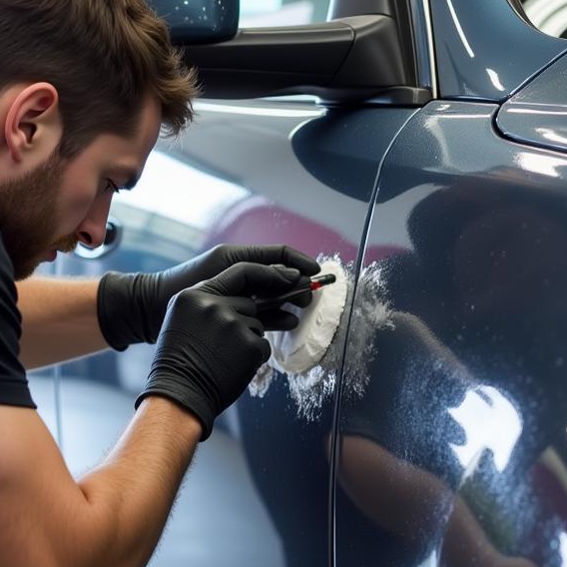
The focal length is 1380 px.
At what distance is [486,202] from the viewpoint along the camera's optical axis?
1.01m

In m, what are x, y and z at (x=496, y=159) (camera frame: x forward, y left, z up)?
(1.03, -0.16, 0.09)

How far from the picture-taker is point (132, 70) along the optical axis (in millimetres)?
1384

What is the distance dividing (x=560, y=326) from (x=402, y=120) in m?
0.39

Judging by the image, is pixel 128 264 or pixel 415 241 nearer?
pixel 415 241

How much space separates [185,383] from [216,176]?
27cm

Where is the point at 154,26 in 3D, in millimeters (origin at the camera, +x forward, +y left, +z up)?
(1351, 125, 249)

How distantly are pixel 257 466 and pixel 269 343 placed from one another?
12 centimetres

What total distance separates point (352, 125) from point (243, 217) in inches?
6.3

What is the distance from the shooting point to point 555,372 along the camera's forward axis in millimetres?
866

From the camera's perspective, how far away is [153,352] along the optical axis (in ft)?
4.91

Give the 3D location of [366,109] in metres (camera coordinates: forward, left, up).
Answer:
(1.30, -0.08, 0.16)

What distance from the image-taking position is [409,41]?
1.28 m

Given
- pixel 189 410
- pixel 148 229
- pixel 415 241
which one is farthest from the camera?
pixel 148 229

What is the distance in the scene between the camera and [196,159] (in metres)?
1.52

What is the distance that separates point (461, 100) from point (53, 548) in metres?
0.51

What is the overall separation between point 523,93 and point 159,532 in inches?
19.6

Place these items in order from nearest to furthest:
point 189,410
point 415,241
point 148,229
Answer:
point 415,241 → point 189,410 → point 148,229

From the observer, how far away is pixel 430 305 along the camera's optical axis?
1.02 meters

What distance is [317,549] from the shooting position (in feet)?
3.68

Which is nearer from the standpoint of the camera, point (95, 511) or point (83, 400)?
point (95, 511)

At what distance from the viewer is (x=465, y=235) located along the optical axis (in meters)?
1.01

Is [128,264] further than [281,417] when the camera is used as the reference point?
Yes
